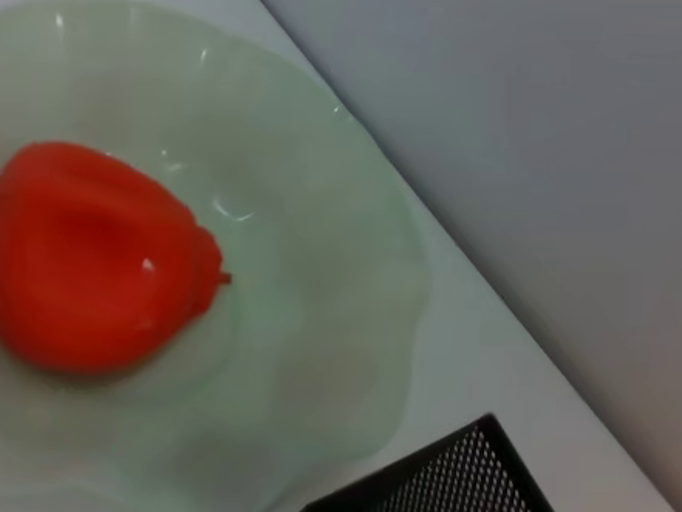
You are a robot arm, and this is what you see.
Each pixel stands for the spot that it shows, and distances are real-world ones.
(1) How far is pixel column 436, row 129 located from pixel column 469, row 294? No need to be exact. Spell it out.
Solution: Eight centimetres
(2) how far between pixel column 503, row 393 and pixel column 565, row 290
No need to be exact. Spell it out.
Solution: Six centimetres
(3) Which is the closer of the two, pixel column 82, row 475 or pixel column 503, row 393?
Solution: Pixel column 82, row 475
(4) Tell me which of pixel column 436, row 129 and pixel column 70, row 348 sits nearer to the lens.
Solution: Pixel column 70, row 348
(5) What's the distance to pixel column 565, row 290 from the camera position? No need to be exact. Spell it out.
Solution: Forty-three centimetres
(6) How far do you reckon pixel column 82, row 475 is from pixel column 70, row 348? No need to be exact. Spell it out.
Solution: Four centimetres
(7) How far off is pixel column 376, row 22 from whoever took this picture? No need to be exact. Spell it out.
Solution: Forty-five centimetres
